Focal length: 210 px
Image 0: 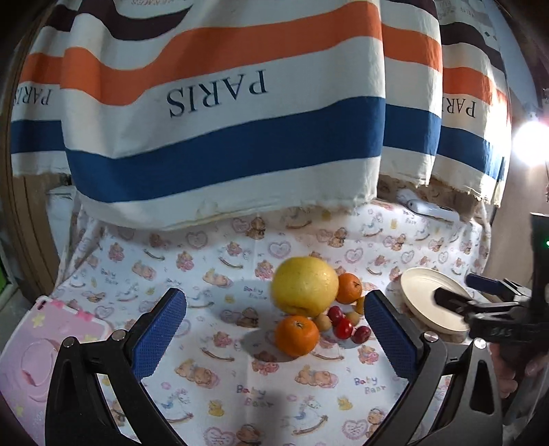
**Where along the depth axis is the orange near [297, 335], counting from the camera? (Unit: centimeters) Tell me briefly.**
The orange near [297, 335] sits about 20.6 cm away.

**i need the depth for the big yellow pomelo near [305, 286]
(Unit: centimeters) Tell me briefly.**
Somewhere near 23.6 cm.

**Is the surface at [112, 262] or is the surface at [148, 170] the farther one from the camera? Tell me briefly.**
I'd go with the surface at [112, 262].

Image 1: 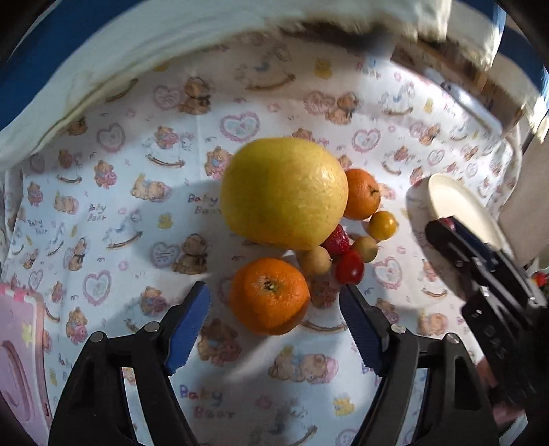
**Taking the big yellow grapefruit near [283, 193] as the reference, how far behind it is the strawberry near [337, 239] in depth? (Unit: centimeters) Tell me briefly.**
Approximately 5.3 cm.

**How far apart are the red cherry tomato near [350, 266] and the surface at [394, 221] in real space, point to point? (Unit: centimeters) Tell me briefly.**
7.4 cm or so.

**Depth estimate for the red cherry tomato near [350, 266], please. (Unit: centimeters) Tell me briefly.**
Looks like 15.0 cm.

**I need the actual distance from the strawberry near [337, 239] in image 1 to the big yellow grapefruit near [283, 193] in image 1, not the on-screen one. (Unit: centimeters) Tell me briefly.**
Roughly 7.4 cm in a straight line.

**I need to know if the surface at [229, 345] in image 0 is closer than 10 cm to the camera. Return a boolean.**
False

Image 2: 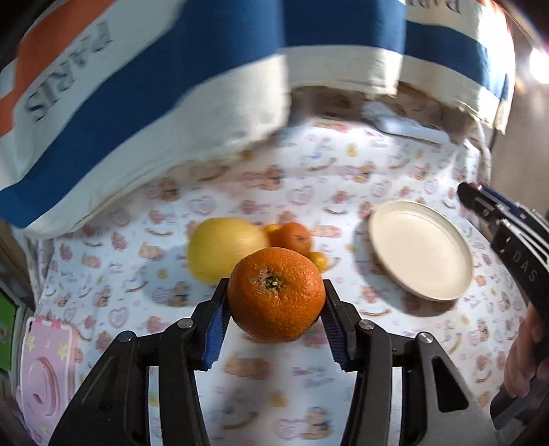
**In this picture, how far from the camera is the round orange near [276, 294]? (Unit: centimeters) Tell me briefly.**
Close to 8.6 cm.

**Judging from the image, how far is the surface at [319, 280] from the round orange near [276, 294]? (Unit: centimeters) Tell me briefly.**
Somewhere around 2.4 cm.

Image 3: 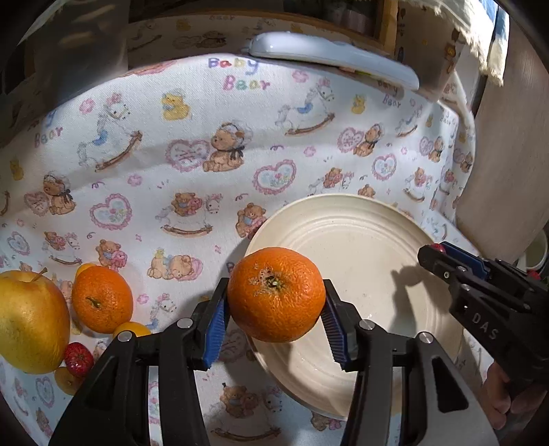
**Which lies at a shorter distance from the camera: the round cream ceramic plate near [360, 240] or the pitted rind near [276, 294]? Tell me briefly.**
That would be the pitted rind.

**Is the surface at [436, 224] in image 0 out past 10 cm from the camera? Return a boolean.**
True

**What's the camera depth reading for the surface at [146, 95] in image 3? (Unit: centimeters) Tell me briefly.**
8.3 cm, roughly.

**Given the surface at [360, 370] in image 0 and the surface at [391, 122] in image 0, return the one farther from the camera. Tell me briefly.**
The surface at [391, 122] in image 0 is further away.

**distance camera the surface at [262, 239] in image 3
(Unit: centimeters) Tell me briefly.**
The surface at [262, 239] in image 3 sits about 15.8 cm away.

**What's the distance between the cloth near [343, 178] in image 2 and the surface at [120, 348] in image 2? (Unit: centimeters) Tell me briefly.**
Estimated: 28.9 cm.

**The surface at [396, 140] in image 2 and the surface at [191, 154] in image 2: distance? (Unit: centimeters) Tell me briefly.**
It's about 26.1 cm.

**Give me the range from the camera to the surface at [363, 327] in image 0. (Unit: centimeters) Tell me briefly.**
Close to 23.5 cm.

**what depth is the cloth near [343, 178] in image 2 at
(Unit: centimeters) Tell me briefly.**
27.2 cm.

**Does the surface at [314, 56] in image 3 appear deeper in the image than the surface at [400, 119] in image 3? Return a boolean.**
False

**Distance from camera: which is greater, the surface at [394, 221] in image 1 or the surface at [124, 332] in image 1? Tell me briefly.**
I'd go with the surface at [394, 221] in image 1.

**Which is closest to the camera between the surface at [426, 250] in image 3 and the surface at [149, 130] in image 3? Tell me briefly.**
The surface at [149, 130] in image 3, I think.

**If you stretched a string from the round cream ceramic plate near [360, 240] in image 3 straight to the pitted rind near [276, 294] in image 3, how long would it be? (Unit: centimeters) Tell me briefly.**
13.2 cm

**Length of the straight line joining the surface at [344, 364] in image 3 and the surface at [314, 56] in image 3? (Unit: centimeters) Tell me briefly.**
Straight line: 16.0 cm.

